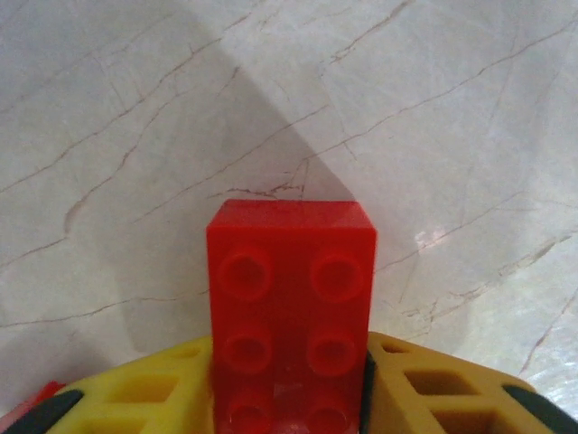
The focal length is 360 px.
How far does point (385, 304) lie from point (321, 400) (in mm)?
29

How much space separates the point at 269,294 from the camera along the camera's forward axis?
6.7 cm

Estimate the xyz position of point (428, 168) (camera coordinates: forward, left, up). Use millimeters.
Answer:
(79, -32, 11)

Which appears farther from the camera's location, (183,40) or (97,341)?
(97,341)

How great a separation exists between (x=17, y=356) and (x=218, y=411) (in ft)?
0.208

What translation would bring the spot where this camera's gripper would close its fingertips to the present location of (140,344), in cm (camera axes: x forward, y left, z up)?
(0.3, 4.1, 0.1)

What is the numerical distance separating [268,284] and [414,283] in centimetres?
4.3

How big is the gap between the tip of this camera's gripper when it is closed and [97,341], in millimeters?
53

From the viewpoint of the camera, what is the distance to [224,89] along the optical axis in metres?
0.075

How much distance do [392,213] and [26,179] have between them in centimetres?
8.6

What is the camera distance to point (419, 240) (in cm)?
8.4

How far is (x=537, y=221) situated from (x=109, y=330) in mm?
111

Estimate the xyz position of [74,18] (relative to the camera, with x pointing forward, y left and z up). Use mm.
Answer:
(72, 43, 41)

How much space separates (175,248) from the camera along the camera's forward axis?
0.284ft

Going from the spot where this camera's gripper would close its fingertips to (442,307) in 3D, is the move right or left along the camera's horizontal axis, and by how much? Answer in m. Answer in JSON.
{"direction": "right", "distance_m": 0.039}

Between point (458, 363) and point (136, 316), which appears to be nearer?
point (458, 363)

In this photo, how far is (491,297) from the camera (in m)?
0.089

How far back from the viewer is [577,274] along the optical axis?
0.086m

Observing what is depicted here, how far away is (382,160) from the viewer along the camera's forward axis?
0.079 meters

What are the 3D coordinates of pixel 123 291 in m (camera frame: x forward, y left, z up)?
(0.091, 0.041, -0.019)

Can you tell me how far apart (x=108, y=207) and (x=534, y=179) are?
0.098 m

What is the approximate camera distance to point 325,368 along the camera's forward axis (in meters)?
0.070

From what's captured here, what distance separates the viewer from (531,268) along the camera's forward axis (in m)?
0.086
